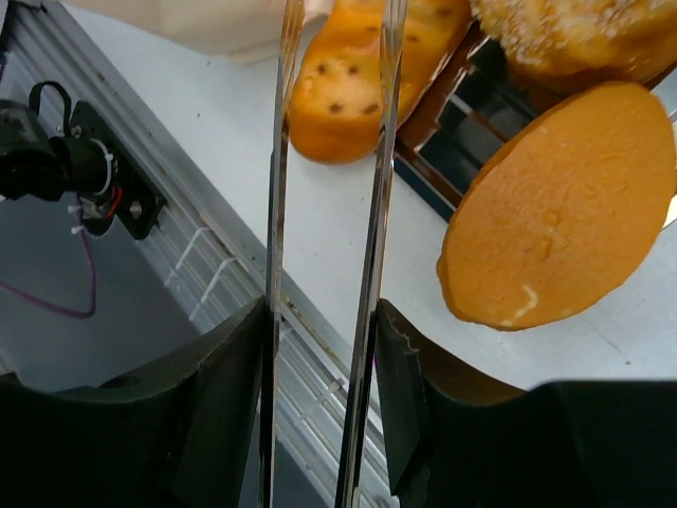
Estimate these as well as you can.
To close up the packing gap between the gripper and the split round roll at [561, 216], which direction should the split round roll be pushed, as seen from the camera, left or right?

left

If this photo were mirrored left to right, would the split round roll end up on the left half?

yes

